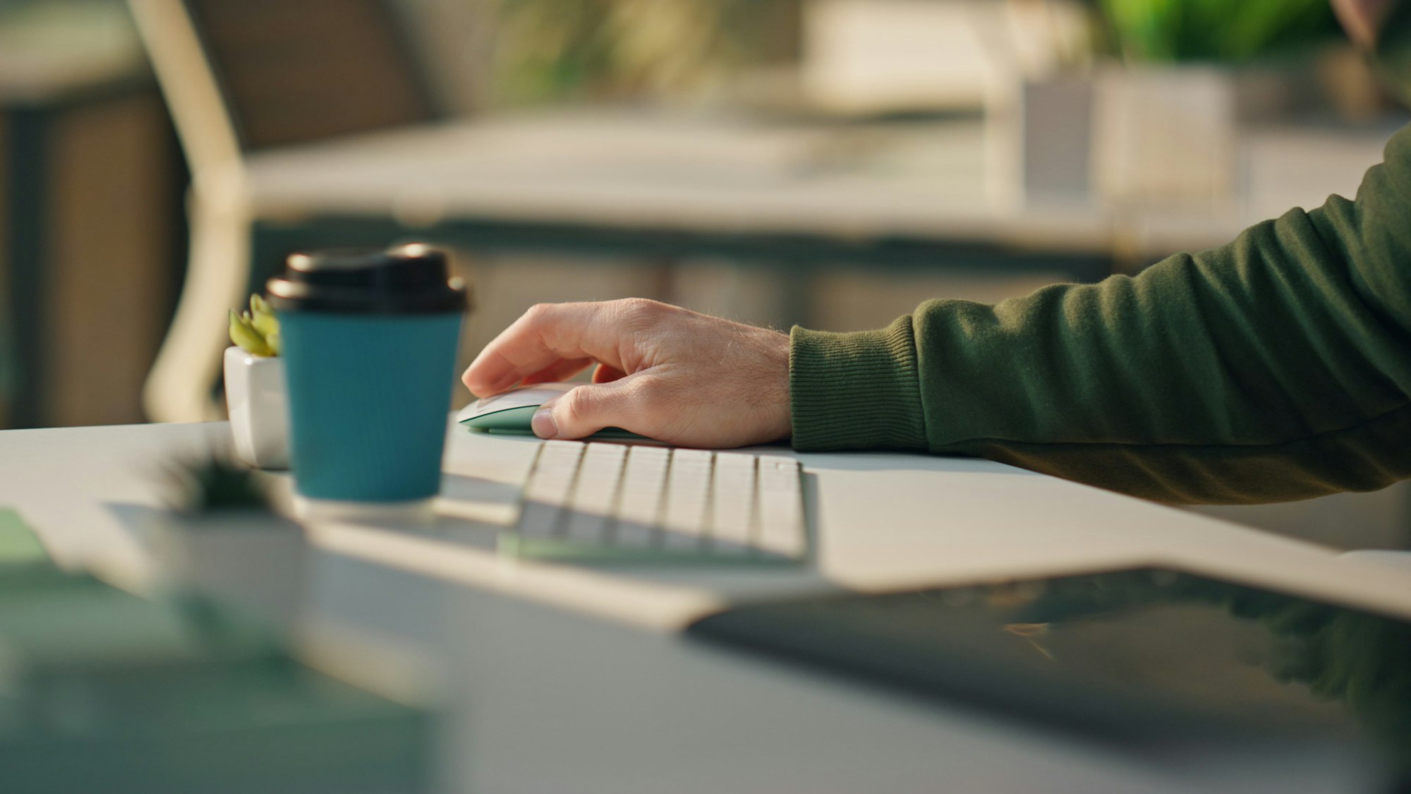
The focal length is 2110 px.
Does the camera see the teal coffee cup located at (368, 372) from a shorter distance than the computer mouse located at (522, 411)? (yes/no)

yes

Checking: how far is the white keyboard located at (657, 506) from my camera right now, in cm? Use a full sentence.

The white keyboard located at (657, 506) sits 91 cm from the camera.

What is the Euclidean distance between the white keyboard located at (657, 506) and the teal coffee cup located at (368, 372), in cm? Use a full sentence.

The Euclidean distance from the white keyboard located at (657, 506) to the teal coffee cup located at (368, 372) measures 14 cm.

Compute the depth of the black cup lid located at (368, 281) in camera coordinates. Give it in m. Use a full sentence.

In camera coordinates, the black cup lid located at (368, 281) has a depth of 0.88 m.

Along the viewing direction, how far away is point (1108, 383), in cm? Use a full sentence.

In this image, the depth of point (1108, 383) is roughly 109 cm.

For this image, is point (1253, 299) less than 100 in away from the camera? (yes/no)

yes

